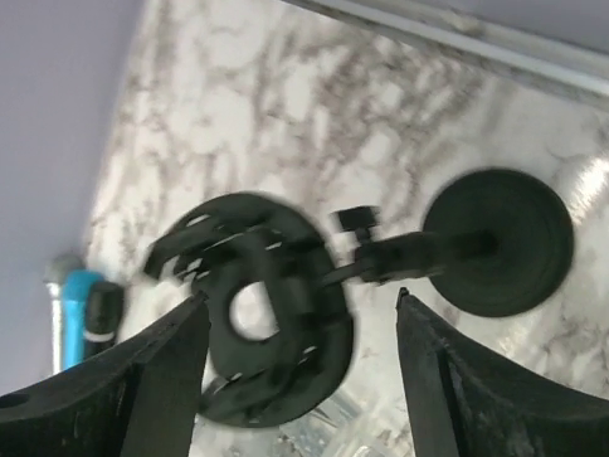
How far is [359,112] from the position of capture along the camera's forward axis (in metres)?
0.430

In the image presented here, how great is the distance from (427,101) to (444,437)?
1.122 feet

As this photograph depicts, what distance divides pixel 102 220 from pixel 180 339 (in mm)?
620

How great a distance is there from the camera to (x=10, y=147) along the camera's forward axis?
59.6 centimetres

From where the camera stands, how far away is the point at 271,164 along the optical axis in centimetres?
49.4

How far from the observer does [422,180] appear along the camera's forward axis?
1.296ft

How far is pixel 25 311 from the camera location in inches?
28.02

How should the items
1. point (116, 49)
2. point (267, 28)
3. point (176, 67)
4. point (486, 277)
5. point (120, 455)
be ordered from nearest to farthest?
1. point (120, 455)
2. point (486, 277)
3. point (267, 28)
4. point (176, 67)
5. point (116, 49)

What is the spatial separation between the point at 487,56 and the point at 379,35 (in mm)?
95

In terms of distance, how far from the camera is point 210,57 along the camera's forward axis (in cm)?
54.4

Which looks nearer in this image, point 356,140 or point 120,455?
point 120,455

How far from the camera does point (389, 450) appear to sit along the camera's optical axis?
41.7 cm

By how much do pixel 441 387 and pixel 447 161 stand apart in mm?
316

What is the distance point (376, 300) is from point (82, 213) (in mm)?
475

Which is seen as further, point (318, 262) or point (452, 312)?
point (452, 312)

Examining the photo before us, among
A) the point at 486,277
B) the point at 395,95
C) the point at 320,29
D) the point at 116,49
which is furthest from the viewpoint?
the point at 116,49

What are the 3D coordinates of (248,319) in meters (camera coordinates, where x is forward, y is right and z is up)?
(0.514, -0.058, -0.094)

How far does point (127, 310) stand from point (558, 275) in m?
0.523

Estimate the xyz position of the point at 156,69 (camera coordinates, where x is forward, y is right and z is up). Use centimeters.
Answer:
(60.4, -17.8, 19.1)

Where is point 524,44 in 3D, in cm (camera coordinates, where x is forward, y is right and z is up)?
(35.8, 16.2, 13.5)

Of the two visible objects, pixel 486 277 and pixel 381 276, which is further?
pixel 486 277

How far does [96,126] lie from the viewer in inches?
25.94

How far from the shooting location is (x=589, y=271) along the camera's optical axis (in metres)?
0.321
